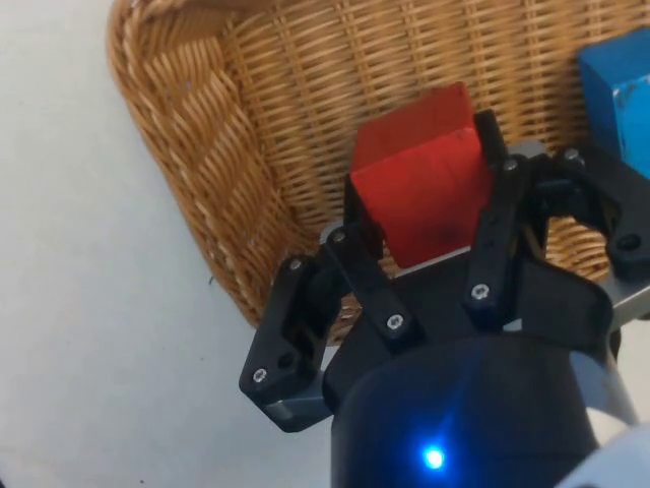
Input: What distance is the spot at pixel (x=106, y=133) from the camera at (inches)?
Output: Approx. 13.0in.
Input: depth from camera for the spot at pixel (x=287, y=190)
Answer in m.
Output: Approx. 0.322m.
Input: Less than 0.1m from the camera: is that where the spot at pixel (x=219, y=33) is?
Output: No.
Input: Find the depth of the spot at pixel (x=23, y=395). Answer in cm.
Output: Approx. 44.5cm.
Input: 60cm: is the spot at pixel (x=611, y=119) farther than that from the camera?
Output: No.
